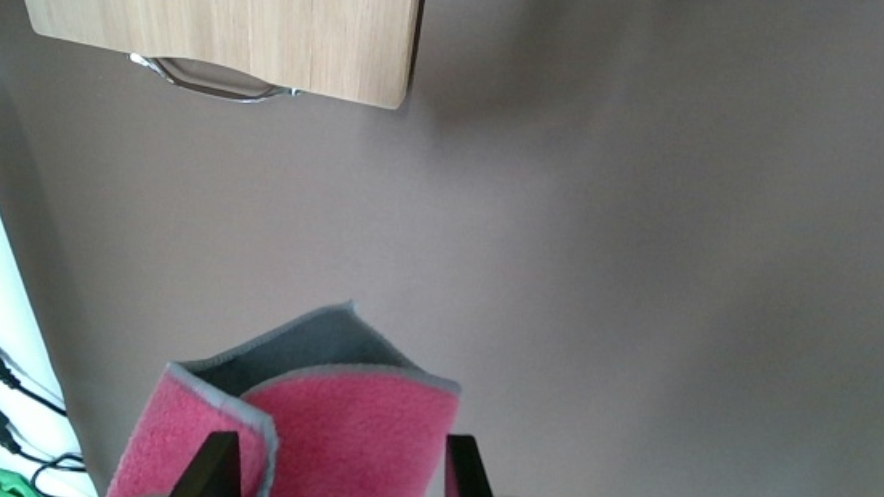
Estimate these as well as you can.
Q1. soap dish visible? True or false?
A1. false

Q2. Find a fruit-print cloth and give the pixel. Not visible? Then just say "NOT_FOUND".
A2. NOT_FOUND

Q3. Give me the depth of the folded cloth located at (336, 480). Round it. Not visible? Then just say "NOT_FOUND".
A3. 16 cm

